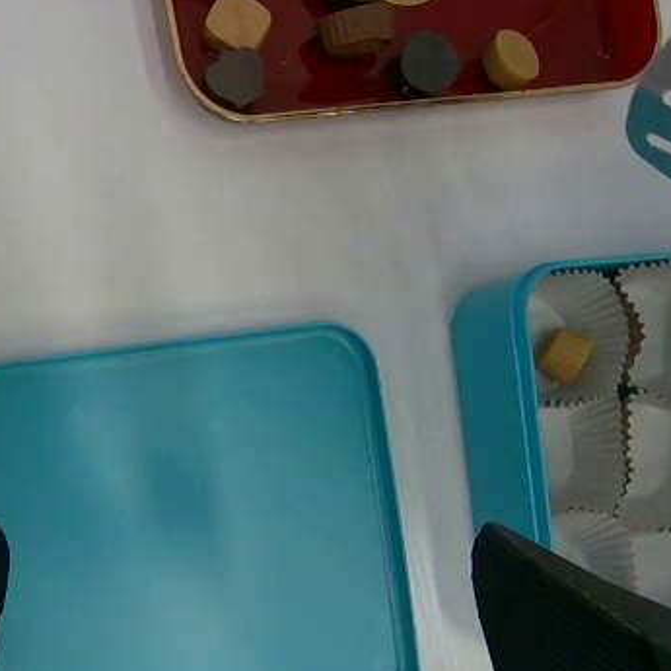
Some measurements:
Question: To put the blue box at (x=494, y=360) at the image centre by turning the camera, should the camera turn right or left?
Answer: right

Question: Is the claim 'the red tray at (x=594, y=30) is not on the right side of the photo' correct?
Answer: no

